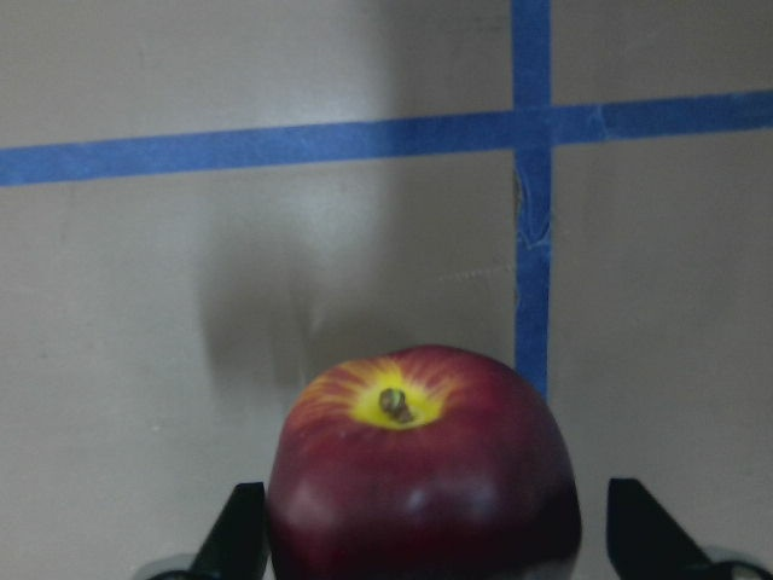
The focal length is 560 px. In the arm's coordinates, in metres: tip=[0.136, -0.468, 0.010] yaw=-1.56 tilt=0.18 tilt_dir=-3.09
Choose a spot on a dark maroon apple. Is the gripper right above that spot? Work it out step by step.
Dark maroon apple: pixel (423, 465)
Going straight down, the gripper lands at: (428, 454)
Offset right in the picture ≈ -0.005 m
Offset up in the picture ≈ 0.035 m
Picture right, in the arm's axes = (cos(yaw), sin(yaw)) = (cos(-1.56), sin(-1.56)) = (0.011, -1.000)
Picture up, in the arm's axes = (-sin(yaw), cos(yaw)) = (1.000, 0.011)
Move = offset right * picture right + offset up * picture up = -0.005 * (0.011, -1.000) + 0.035 * (1.000, 0.011) = (0.035, 0.005) m
New position = tip + move = (0.136, -0.468) + (0.035, 0.005) = (0.171, -0.463) m
Distance to move = sqrt(0.035^2 + 0.005^2) = 0.035 m
Lined up (within 0.02 m)? 0.035 >= 0.02, so no
